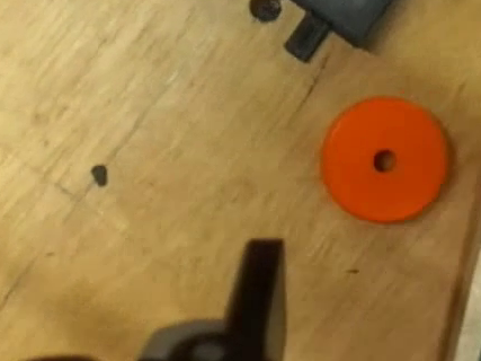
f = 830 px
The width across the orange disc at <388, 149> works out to 0.037 m.
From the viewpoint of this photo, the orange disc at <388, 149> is 0.239 m away.
